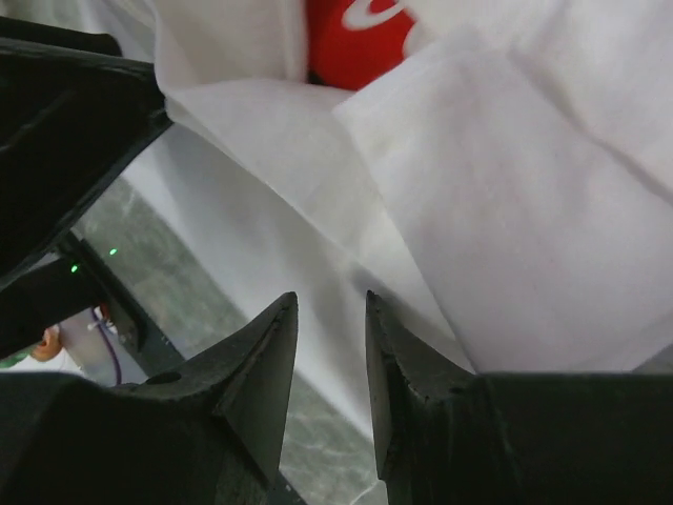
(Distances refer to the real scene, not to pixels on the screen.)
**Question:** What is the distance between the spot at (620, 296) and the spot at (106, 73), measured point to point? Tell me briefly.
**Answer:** 14.3 centimetres or so.

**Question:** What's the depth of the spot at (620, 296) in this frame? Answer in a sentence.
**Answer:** The spot at (620, 296) sits about 8.9 centimetres away.

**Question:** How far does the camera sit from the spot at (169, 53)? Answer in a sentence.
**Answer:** I'd say 12.8 centimetres.

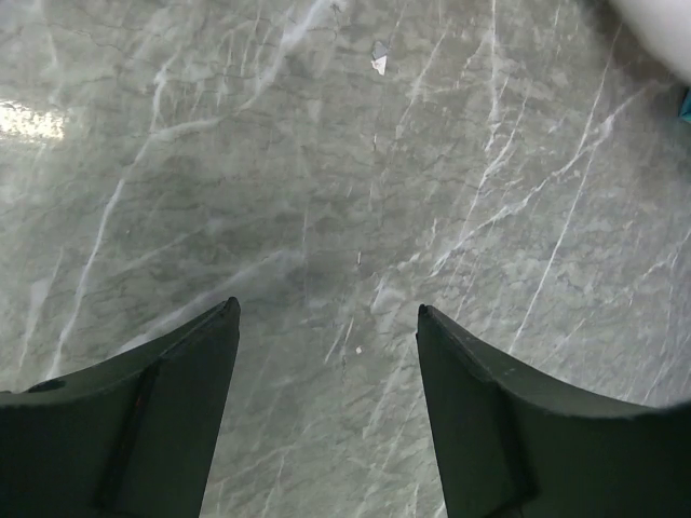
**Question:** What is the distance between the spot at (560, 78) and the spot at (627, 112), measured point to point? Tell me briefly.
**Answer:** 10.2 centimetres or so.

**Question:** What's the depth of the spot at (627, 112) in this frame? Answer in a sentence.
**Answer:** The spot at (627, 112) sits about 35.8 centimetres away.

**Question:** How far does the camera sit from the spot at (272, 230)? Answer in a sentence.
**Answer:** I'd say 20.8 centimetres.

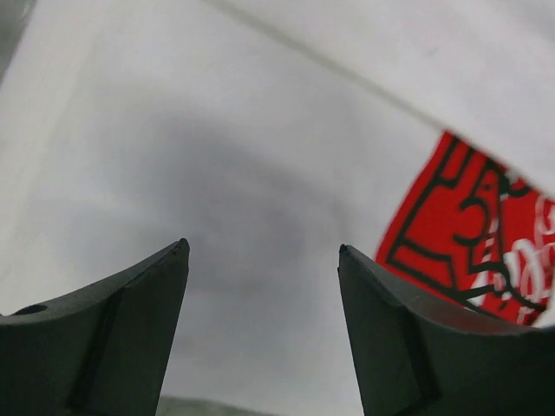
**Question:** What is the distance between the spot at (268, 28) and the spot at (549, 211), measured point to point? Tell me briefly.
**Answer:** 26.9 centimetres or so.

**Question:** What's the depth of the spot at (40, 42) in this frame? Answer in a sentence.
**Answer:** The spot at (40, 42) sits about 14.4 centimetres away.

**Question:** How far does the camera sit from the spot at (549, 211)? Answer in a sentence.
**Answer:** I'd say 27.7 centimetres.

